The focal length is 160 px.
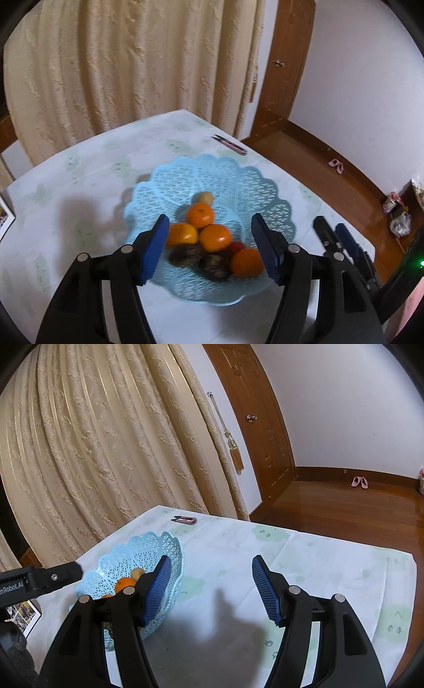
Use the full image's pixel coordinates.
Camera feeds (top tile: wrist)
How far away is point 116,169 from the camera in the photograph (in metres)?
0.292

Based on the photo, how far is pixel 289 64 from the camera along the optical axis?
1.294 m

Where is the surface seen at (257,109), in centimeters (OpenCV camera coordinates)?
(44.7, -61.6, 141.2)

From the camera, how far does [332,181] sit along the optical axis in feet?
5.142

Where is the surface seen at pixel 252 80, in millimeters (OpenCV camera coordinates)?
(242, -544, 806)

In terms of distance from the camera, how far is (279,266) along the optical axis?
0.225ft

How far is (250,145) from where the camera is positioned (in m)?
1.767

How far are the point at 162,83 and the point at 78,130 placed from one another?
0.420 metres

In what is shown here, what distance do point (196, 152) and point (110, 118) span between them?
408mm

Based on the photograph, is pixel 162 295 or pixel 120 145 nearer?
pixel 162 295

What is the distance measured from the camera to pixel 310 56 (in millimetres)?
1414

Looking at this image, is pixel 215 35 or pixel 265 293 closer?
pixel 265 293

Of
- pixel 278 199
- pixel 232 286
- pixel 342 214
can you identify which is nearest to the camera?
pixel 232 286

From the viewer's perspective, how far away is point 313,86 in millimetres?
1624

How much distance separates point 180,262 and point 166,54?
745 millimetres

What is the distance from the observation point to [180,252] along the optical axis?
0.161 m

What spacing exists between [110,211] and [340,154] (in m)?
2.540
